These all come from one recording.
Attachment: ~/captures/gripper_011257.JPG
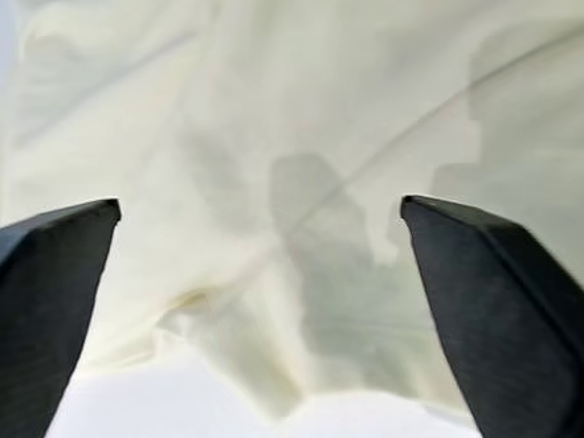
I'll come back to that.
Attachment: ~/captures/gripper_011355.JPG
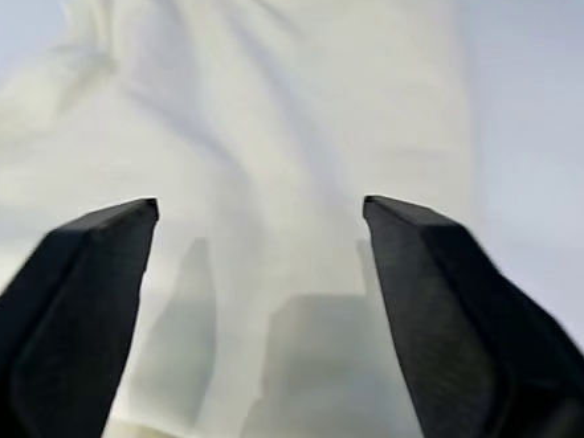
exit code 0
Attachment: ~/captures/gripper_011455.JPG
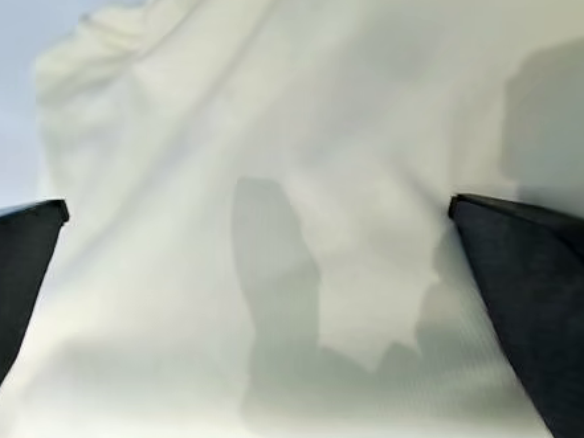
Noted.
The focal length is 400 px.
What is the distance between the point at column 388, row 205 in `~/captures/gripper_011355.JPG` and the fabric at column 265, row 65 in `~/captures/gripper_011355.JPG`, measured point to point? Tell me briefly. Best guess: 0.149 metres.
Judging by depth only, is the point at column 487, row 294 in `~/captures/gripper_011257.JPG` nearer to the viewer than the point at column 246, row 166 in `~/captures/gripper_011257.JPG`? Yes.
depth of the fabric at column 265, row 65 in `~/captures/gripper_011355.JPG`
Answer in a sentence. I'd estimate 0.212 metres.
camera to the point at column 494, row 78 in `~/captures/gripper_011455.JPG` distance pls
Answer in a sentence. Its depth is about 0.097 metres.
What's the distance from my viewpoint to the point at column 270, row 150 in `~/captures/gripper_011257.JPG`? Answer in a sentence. The point at column 270, row 150 in `~/captures/gripper_011257.JPG` sits about 0.170 metres away.
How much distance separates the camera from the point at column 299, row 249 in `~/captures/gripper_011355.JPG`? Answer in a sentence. The camera is 0.139 metres from the point at column 299, row 249 in `~/captures/gripper_011355.JPG`.
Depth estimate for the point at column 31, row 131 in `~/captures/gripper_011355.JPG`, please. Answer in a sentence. Its depth is about 0.180 metres.
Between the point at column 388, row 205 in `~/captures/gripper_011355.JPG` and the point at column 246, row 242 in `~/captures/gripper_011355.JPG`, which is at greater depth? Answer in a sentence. It's the point at column 246, row 242 in `~/captures/gripper_011355.JPG`.
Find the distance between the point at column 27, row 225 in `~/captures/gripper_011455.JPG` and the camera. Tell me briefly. About 0.084 metres.
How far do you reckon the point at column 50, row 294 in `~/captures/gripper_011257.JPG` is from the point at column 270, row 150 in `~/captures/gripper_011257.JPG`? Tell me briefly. 0.113 metres
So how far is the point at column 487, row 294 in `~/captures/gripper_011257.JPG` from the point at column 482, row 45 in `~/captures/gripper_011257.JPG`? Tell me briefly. 0.108 metres or so.
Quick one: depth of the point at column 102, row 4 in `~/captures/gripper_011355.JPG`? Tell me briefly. Somewhere near 0.255 metres.
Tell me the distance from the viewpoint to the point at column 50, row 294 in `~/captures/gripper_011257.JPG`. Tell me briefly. 0.071 metres or so.
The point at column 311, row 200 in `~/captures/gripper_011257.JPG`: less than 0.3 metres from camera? Yes.
